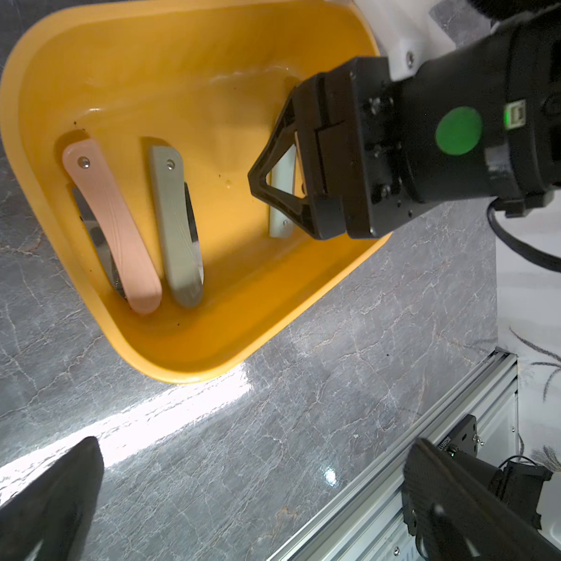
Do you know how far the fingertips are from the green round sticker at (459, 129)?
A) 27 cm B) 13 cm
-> B
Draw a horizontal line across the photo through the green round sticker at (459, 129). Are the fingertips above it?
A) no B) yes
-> A
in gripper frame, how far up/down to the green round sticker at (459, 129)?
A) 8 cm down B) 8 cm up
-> B
